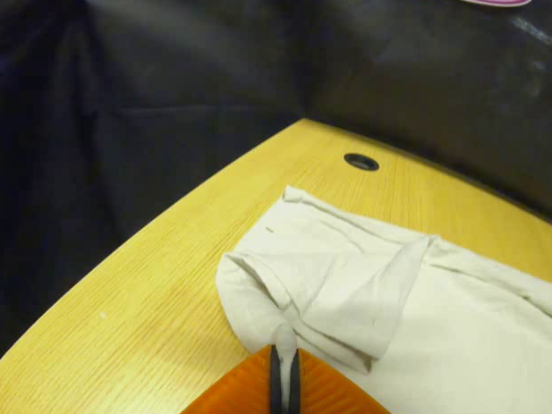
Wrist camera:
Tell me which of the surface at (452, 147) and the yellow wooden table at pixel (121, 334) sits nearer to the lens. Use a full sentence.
Between the surface at (452, 147) and the yellow wooden table at pixel (121, 334), the one more in the foreground is the yellow wooden table at pixel (121, 334).

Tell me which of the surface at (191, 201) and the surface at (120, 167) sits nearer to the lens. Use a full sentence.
Between the surface at (191, 201) and the surface at (120, 167), the one more in the foreground is the surface at (191, 201).

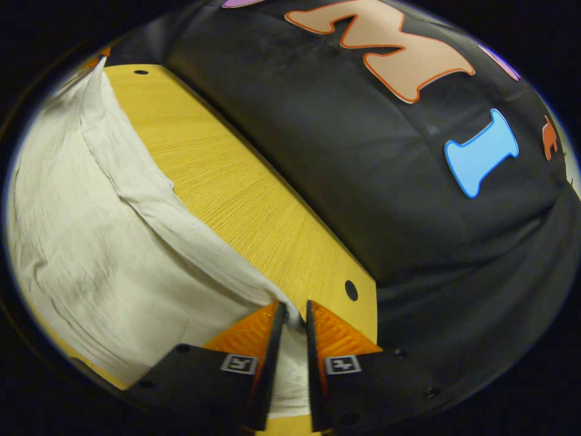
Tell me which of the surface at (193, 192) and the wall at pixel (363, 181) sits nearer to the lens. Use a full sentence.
Between the surface at (193, 192) and the wall at pixel (363, 181), the one more in the foreground is the surface at (193, 192).

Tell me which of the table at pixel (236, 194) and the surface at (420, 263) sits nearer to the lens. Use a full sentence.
Between the table at pixel (236, 194) and the surface at (420, 263), the one more in the foreground is the table at pixel (236, 194).

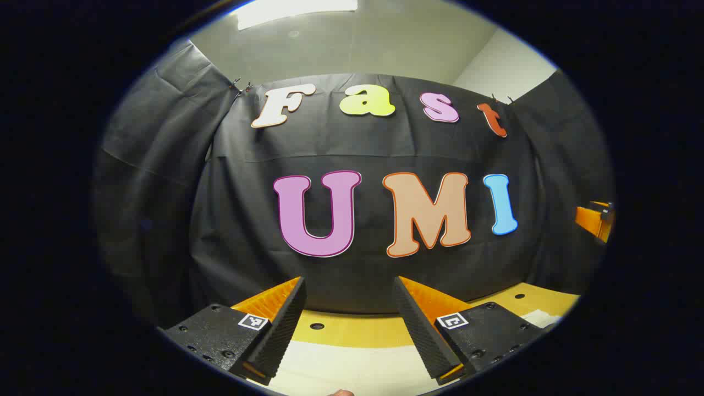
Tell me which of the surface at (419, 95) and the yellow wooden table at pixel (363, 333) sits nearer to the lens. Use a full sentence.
Between the surface at (419, 95) and the yellow wooden table at pixel (363, 333), the one more in the foreground is the yellow wooden table at pixel (363, 333).

